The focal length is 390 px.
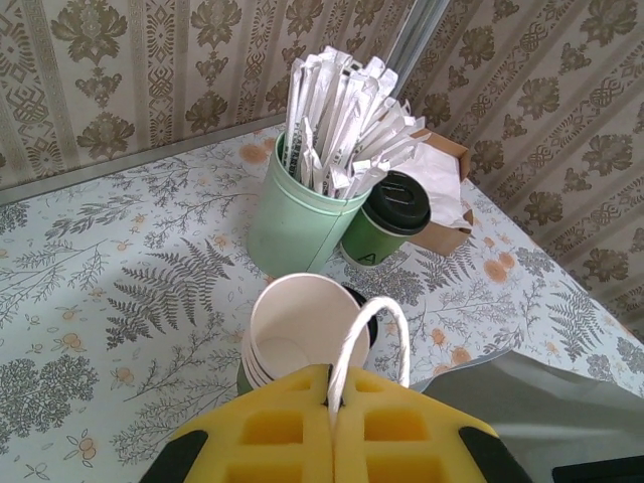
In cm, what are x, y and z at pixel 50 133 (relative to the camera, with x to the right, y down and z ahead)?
(-30.7, -12.2, 43.3)

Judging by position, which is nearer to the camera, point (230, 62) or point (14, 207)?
point (14, 207)

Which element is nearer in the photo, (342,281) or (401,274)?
(342,281)

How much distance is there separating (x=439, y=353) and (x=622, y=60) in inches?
19.33

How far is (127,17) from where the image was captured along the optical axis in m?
0.395

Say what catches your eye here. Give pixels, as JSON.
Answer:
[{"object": "handle", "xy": [404, 340]}]

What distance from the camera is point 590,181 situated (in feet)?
2.110

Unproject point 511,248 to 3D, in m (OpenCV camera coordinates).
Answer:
(0.311, 0.010, 0.652)

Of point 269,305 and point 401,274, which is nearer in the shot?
point 269,305

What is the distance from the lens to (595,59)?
1.884ft

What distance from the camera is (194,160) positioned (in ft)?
1.762

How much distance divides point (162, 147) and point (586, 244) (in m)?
0.717

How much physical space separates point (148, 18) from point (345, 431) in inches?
18.74

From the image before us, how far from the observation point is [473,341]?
51.6 centimetres

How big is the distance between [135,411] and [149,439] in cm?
2.8

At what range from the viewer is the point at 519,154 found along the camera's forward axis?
70.9 centimetres

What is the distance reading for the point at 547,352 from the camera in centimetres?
54.8

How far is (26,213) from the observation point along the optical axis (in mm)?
419
